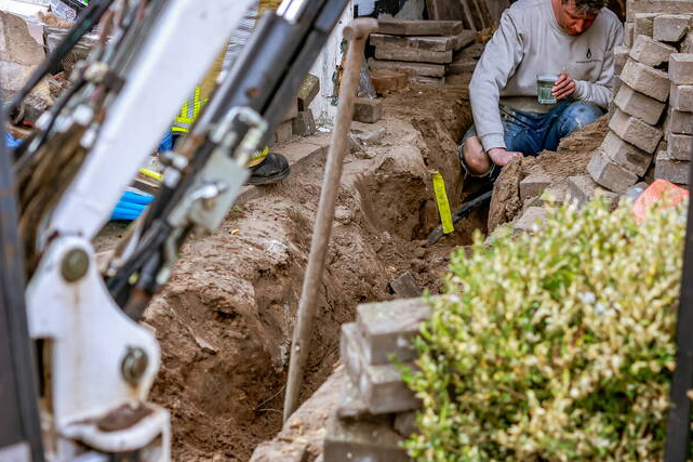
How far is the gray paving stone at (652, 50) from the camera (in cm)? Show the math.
Edges: (631, 45), (669, 59)
Physical size ≈ 24.0 cm
Size in pixels = √((669 − 631)² + (59 − 45)²) = 40 px
Focal length ≈ 1120 px
Depth = focal length × physical size ÷ size in pixels = 1120 × 24.0 ÷ 40 = 672.0 cm
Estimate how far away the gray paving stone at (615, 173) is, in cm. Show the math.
Edges: (592, 155), (634, 185)
Physical size ≈ 31.6 cm
Size in pixels = √((634 − 592)² + (185 − 155)²) = 52 px
Depth = focal length × physical size ÷ size in pixels = 1120 × 31.6 ÷ 52 = 680.6 cm
